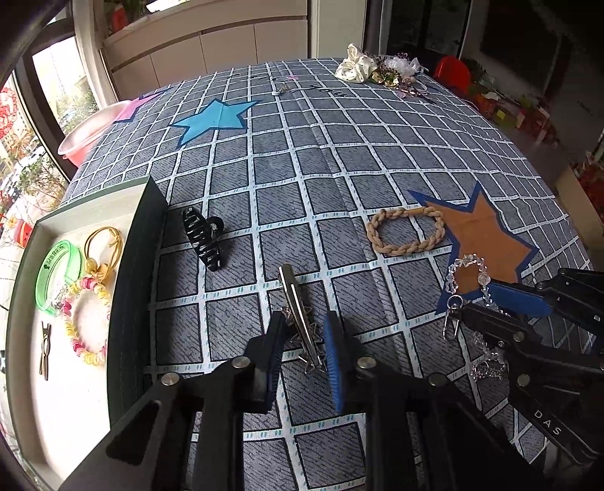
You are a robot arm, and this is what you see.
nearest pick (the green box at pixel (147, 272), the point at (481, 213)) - the green box at pixel (147, 272)
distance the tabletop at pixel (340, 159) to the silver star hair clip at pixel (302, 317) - 15cm
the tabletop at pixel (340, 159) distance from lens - 20cm
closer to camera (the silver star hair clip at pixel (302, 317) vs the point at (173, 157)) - the silver star hair clip at pixel (302, 317)
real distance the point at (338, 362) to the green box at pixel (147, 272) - 14cm
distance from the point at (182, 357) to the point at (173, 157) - 20cm
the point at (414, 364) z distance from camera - 12cm
